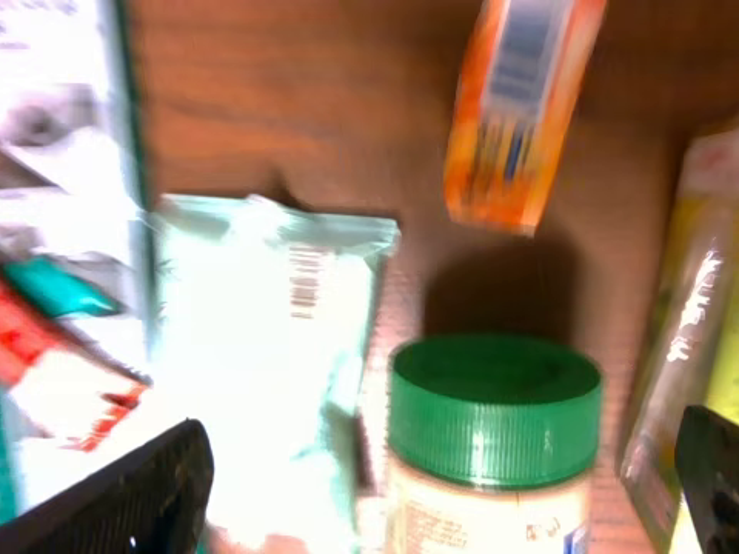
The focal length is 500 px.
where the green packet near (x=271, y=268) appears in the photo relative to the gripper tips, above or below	Above.
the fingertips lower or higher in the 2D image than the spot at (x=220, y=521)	Higher.
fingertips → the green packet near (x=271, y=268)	9.5 cm.
